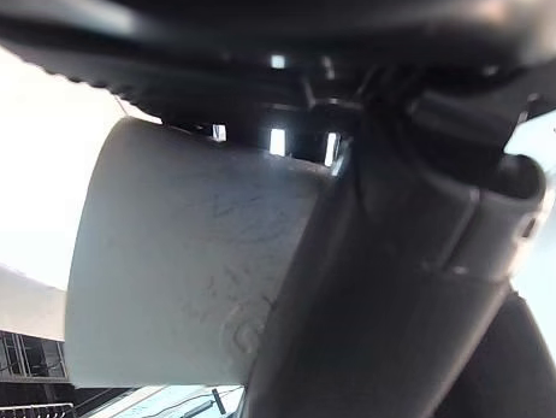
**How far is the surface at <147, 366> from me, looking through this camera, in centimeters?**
8.2 cm

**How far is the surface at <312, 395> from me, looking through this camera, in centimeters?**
6.8 cm

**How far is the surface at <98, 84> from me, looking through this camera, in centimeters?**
6.6 cm

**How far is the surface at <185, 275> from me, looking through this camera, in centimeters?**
7.9 cm

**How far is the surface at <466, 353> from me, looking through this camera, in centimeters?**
6.3 cm

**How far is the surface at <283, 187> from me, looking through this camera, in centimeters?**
8.2 cm

